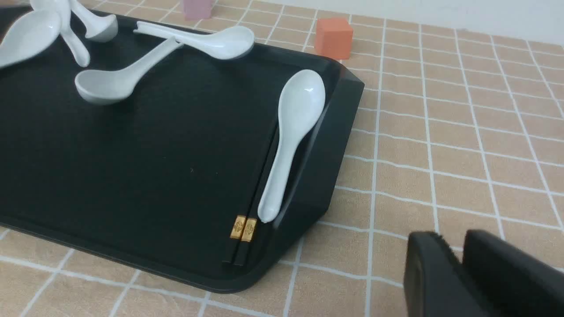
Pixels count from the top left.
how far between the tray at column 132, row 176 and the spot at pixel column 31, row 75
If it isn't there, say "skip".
about 178 millimeters
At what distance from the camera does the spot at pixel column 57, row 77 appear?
about 388 millimeters
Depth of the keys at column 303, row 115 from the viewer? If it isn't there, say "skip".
skip
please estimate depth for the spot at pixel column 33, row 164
about 310 millimeters
